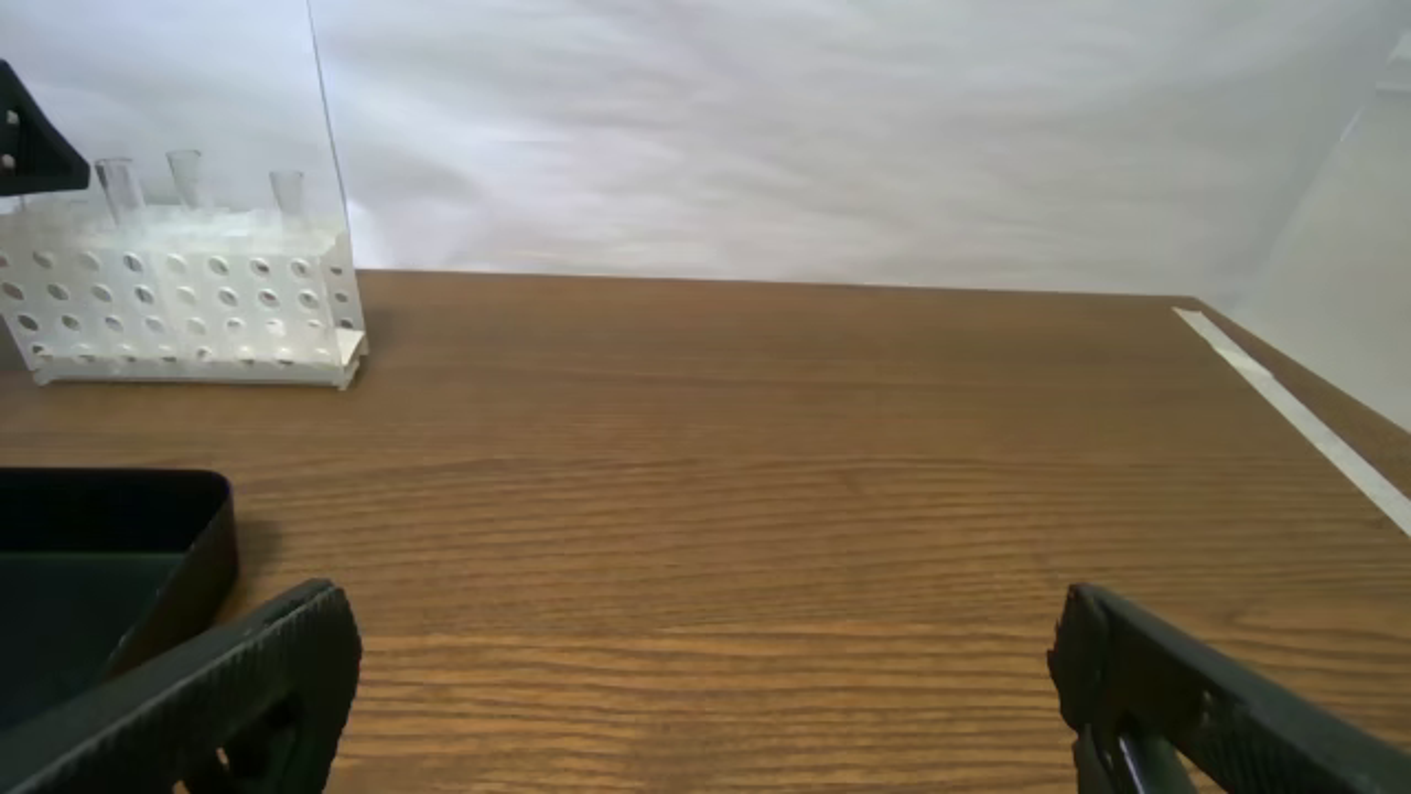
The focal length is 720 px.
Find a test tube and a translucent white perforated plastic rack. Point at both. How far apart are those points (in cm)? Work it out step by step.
Test tube: pixel (184, 162), depth: about 49.6 cm
Translucent white perforated plastic rack: pixel (188, 296), depth: about 40.6 cm
Offset in the image plane: about 12.8 cm
Depth offset = 49.6 - 40.6 = 9.0 cm
Total distance = sqrt(offset in the image plane^2 + depth offset^2) = sqrt(12.8^2 + 9.0^2) = 15.6 cm
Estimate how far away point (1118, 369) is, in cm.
55.4
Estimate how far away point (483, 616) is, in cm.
30.7
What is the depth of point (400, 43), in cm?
51.1
